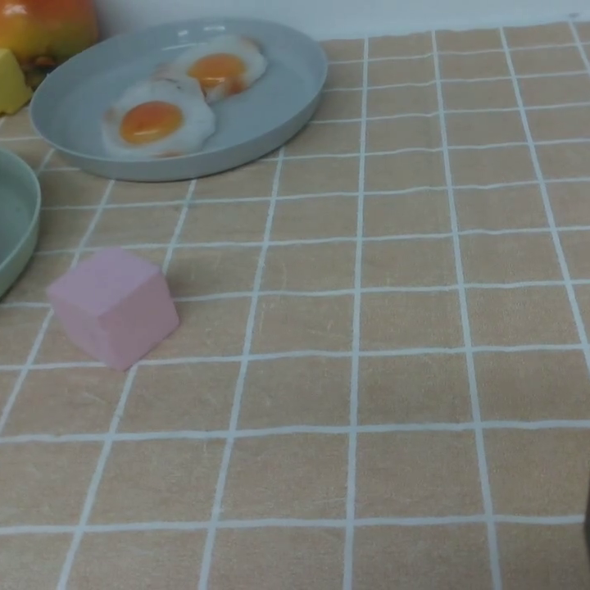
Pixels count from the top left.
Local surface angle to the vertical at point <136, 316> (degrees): 0
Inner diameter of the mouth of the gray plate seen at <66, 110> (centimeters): 16.3
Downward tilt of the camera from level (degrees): 41
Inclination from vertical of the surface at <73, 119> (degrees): 77
